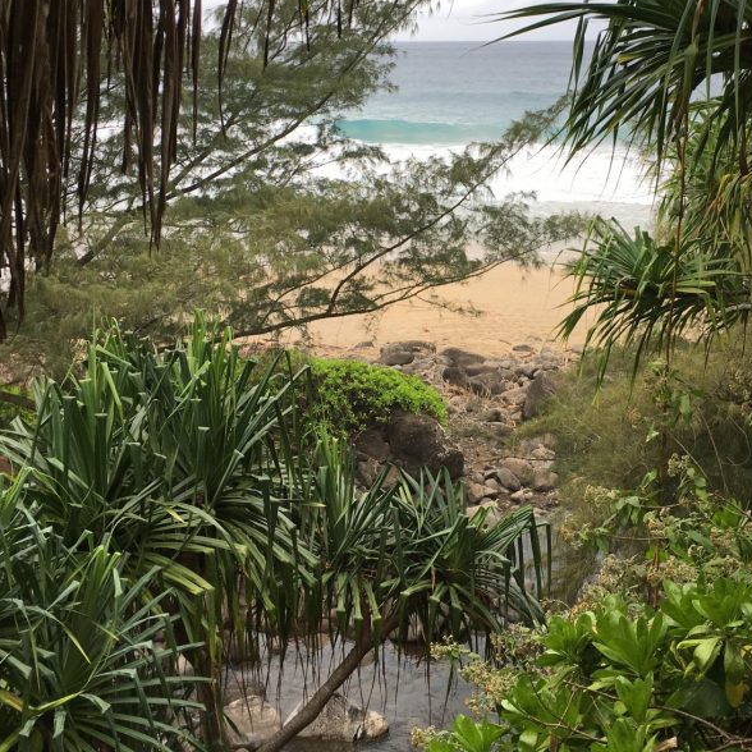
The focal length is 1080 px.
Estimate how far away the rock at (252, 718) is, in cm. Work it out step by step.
Edges: (226, 720), (281, 720)
Physical span ~ 29.3 cm
Apparent span = 281 - 226 = 55 px
Distance = focal length * physical span / apparent span = 1080 * 29.3 / 55 = 575.3 cm
